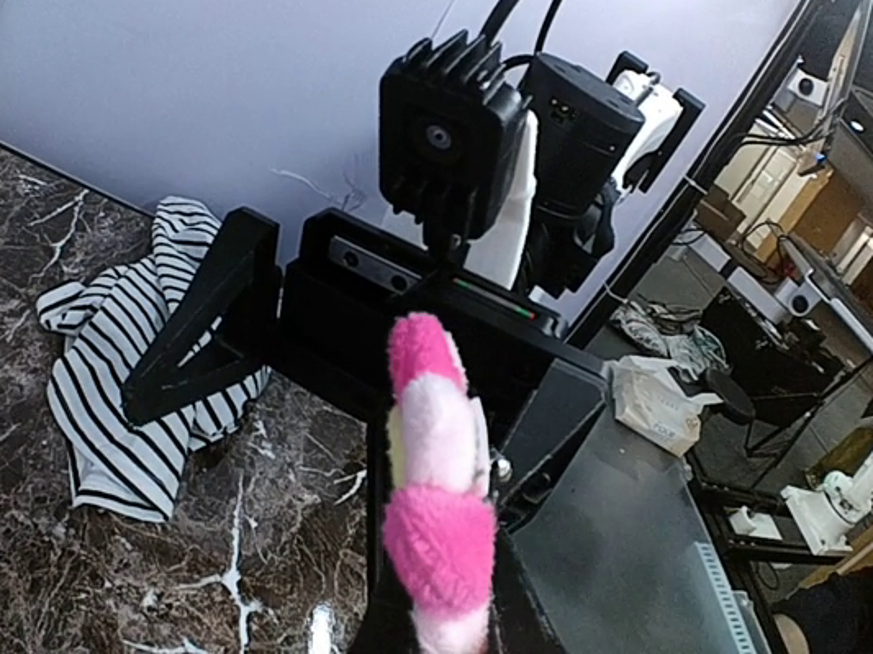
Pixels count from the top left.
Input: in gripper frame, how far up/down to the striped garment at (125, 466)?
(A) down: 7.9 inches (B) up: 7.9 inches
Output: A
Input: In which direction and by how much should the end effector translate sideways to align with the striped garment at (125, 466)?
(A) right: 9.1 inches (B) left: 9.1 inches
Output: B
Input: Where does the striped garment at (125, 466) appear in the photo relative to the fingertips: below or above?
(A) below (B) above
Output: B
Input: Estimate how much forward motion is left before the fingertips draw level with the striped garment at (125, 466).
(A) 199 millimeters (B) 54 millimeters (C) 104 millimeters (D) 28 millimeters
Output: A
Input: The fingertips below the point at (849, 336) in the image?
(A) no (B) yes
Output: B
